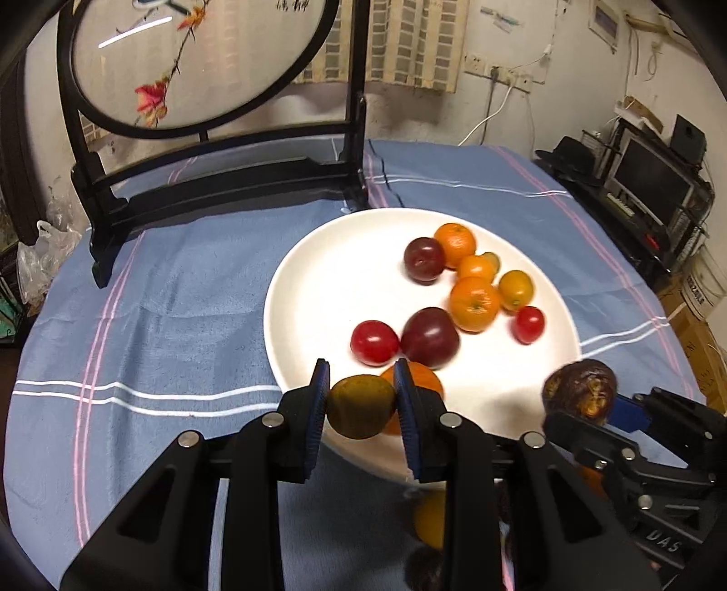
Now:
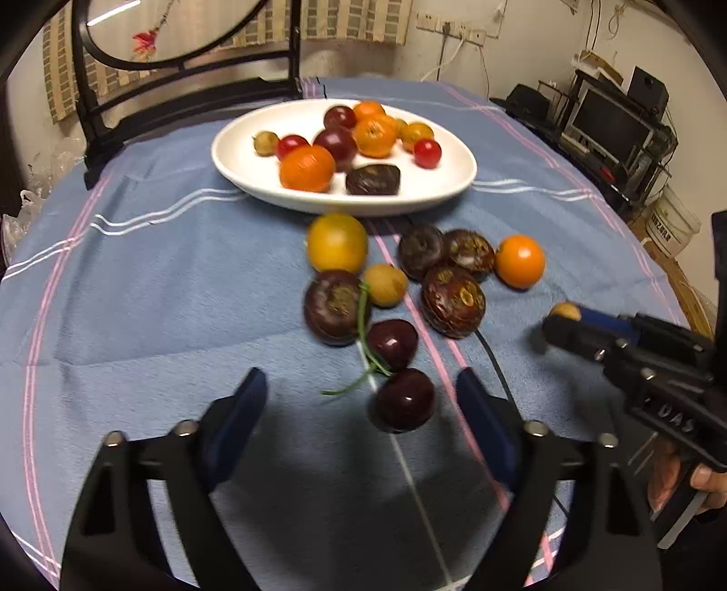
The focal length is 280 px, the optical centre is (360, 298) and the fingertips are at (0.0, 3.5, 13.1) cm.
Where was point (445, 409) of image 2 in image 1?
out of view
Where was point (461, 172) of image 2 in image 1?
[562, 344]
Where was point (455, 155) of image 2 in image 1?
[556, 321]
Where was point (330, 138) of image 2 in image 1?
[430, 331]
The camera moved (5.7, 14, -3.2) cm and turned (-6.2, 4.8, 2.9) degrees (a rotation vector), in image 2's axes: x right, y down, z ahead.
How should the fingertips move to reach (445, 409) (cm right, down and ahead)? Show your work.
In image 1: out of view, so can't triangulate
Estimated depth ≈ 13.1 cm
Right of the camera ≈ 4.4 cm
Down from the camera ≈ 5.7 cm
From the fingertips = (right, down, depth) − fingertips = (4.4, 5.7, 13.1) − (0.0, 3.5, 13.1) = (4.4, 2.2, 0.0) cm
Between the fingers? no
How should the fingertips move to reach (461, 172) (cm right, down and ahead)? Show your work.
In image 1: (562, 344)
Lens distortion: too large to triangulate
Estimated depth ≈ 23.4 cm
Right of the camera ≈ 9.6 cm
Down from the camera ≈ -11.9 cm
From the fingertips = (right, down, depth) − fingertips = (9.6, -11.9, 23.4) − (0.0, 3.5, 13.1) = (9.6, -15.4, 10.3) cm
Between the fingers? no
